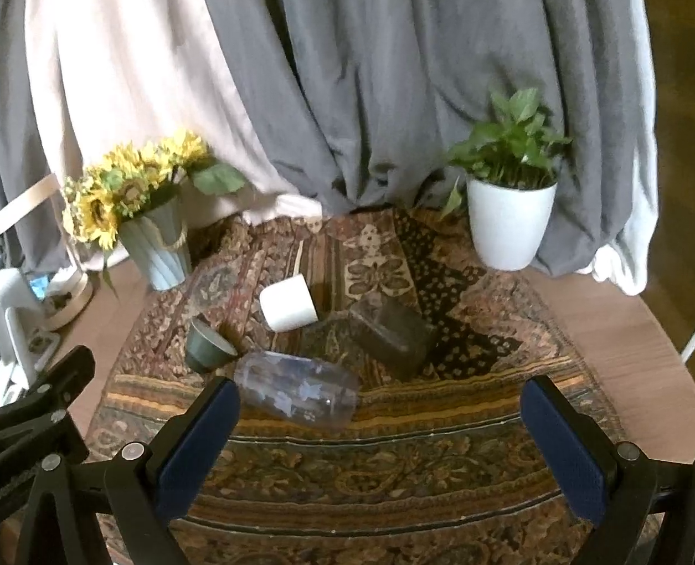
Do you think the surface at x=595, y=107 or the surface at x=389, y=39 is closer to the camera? surface at x=595, y=107
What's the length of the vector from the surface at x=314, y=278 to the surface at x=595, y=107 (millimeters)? 492
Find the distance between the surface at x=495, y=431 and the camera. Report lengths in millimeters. 301
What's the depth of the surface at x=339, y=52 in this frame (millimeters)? 444
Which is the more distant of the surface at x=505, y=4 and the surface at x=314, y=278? surface at x=314, y=278
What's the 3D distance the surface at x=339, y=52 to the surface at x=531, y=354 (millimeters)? 514
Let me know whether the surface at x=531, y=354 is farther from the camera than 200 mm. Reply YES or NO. YES
